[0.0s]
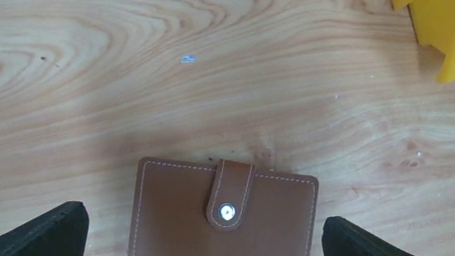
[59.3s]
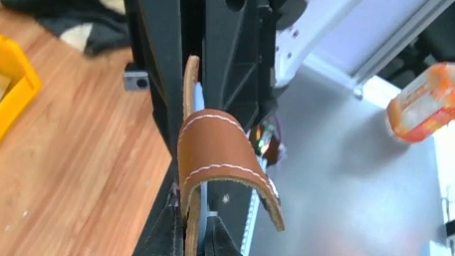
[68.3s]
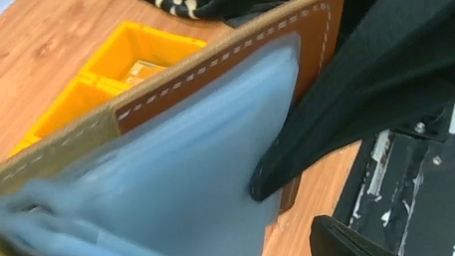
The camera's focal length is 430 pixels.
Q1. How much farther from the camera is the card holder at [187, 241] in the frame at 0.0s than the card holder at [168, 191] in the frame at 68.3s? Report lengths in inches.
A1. 6 in.

